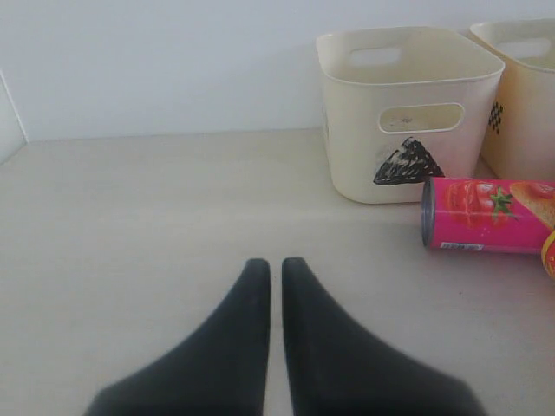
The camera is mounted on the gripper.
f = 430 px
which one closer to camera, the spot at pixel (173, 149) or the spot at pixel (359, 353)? The spot at pixel (359, 353)
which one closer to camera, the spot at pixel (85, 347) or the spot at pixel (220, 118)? The spot at pixel (85, 347)
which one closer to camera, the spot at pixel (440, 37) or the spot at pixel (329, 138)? The spot at pixel (329, 138)
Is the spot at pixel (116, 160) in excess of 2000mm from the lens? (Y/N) N
